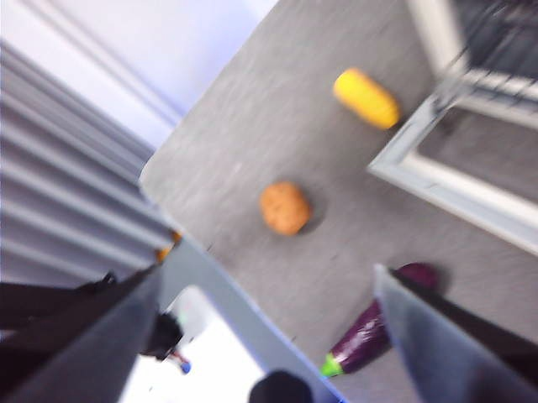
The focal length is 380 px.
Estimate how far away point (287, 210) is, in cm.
51.2
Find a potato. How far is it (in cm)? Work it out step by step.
Location: (286, 207)
Edge pixels: (265, 188), (304, 227)
Size in the image = sqrt((304 - 265)^2 + (227 - 188)^2) = 55 px
Actual size ≈ 8.0 cm
Distance = focal length * actual size / size in the image = 380 * 8.0 / 55 = 55.3 cm
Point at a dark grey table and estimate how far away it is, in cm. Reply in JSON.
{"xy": [253, 126], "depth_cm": 70.5}
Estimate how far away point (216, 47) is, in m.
1.504
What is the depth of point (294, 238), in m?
0.542
